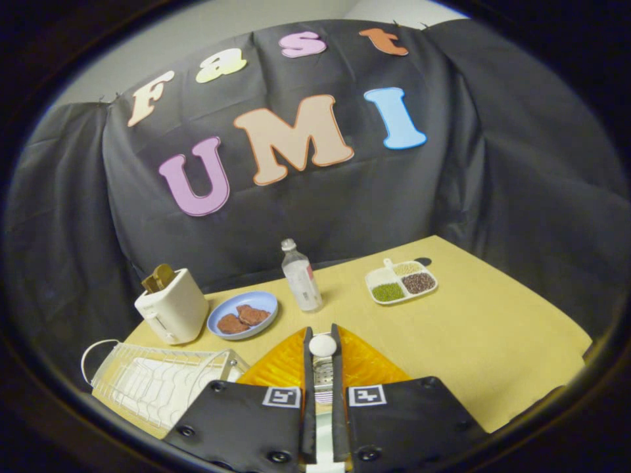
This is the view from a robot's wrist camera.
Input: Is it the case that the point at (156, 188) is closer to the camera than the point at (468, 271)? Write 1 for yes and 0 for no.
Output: 0
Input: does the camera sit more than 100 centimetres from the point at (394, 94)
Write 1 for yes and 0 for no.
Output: 0
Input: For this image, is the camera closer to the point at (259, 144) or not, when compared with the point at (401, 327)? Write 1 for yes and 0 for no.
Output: 0
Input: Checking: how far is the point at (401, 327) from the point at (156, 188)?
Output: 104.0 centimetres
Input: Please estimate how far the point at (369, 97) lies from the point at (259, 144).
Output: 47.4 centimetres
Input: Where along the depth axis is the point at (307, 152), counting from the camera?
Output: 71.4 centimetres
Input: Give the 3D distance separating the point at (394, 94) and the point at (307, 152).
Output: 47.0 centimetres
